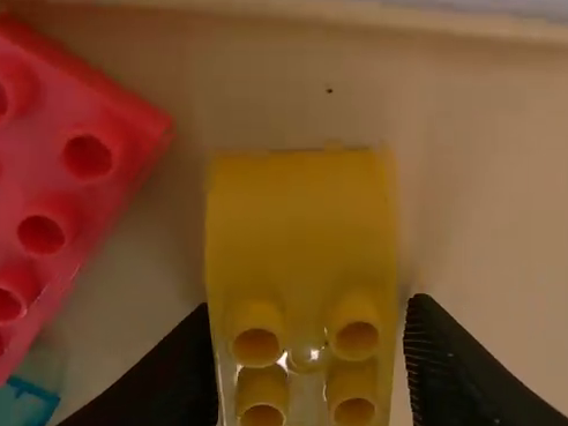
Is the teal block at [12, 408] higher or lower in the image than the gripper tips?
The teal block at [12, 408] is lower in the image.
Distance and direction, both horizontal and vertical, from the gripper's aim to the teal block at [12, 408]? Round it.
Needs 6cm to the left and 2cm down to point at the teal block at [12, 408].
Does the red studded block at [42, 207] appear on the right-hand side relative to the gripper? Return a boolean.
False
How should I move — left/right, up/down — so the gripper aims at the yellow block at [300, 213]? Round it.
Move the gripper 0cm to the left and 4cm up.
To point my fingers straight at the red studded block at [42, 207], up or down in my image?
Camera frame says up.
